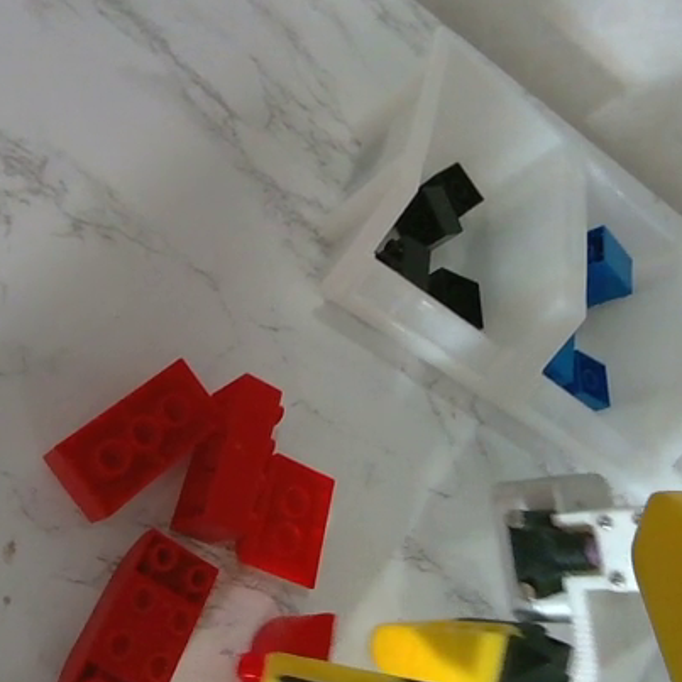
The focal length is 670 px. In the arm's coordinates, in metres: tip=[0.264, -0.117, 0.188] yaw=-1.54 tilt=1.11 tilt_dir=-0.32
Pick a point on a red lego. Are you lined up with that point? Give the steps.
Red lego: at (105, 462)
Going straight down, the gripper lands at: (1, 596)
Offset right in the picture ≈ 0.023 m
Offset up in the picture ≈ 0.046 m
Picture right, in the arm's axes = (cos(yaw), sin(yaw)) = (cos(-1.54), sin(-1.54)) = (0.031, -1.000)
Picture up, in the arm's axes = (-sin(yaw), cos(yaw)) = (1.000, 0.031)
Move = offset right × picture right + offset up × picture up = 0.023 × (0.031, -1.000) + 0.046 × (1.000, 0.031) = (0.047, -0.022) m
Target = tip + move = (0.264, -0.117) + (0.047, -0.022) = (0.311, -0.139) m
Length of the move = √(0.047² + (-0.022)²) = 0.052 m
Lined up (within 0.02 m)? 0.052 ≥ 0.02, so no
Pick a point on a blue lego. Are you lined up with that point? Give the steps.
Blue lego: at (610, 283)
Going straight down, the gripper lands at: (1, 596)
Offset right in the picture ≈ 0.325 m
Offset up in the picture ≈ 0.207 m
Picture right, in the arm's axes = (cos(yaw), sin(yaw)) = (cos(-1.54), sin(-1.54)) = (0.031, -1.000)
Picture up, in the arm's axes = (-sin(yaw), cos(yaw)) = (1.000, 0.031)
Move = offset right × picture right + offset up × picture up = 0.325 × (0.031, -1.000) + 0.207 × (1.000, 0.031) = (0.217, -0.319) m
Target = tip + move = (0.264, -0.117) + (0.217, -0.319) = (0.481, -0.436) m
Length of the move = √(0.217² + (-0.319)²) = 0.386 m
Lined up (within 0.02 m)? 0.386 ≥ 0.02, so no
